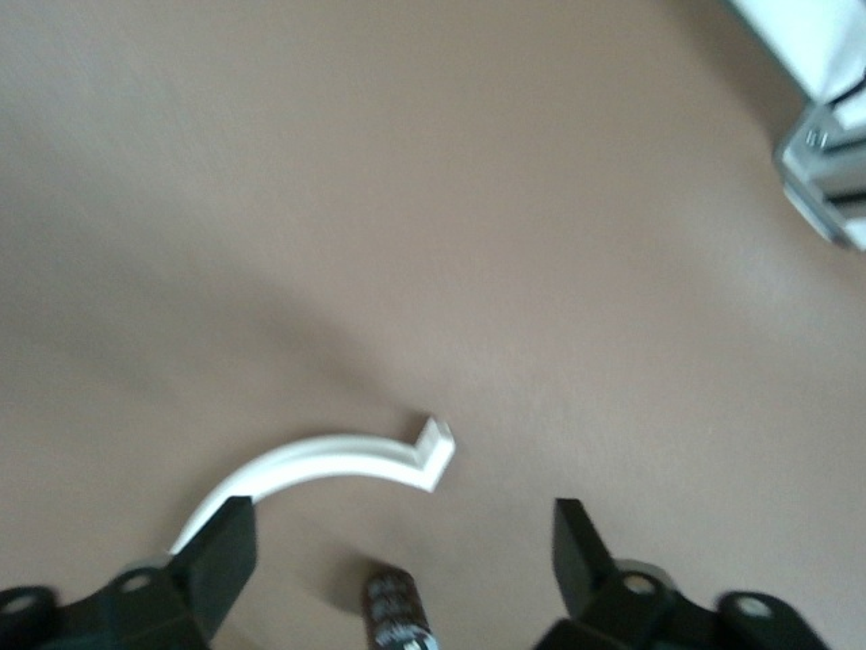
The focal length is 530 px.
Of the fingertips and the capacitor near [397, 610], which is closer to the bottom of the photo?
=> The capacitor near [397, 610]
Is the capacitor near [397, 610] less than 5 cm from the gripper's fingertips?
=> No
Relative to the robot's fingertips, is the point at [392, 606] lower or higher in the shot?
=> Lower
